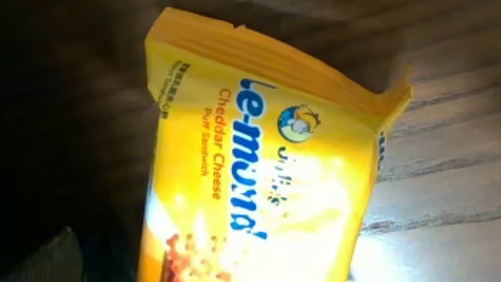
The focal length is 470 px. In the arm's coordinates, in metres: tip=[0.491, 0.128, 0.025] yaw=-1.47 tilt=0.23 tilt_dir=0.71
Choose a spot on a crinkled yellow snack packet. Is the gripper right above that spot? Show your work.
Crinkled yellow snack packet: at (272, 130)
Spot straight below the gripper: (291, 237)
Error right in the image ≈ -0.005 m
Error up in the image ≈ 0.025 m
Image right, in the arm's axes = (cos(yaw), sin(yaw)) = (cos(-1.47), sin(-1.47)) = (0.101, -0.995)
Image up, in the arm's axes = (-sin(yaw), cos(yaw)) = (0.995, 0.101)
Move = error right × image right + error up × image up = -0.005 × (0.101, -0.995) + 0.025 × (0.995, 0.101) = (0.024, 0.008) m
Goal = tip + move = (0.491, 0.128) + (0.024, 0.008) = (0.515, 0.136) m
Distance to move = √(0.024² + 0.008²) = 0.025 m
Lined up (within 0.02 m)? 0.025 ≥ 0.02, so no
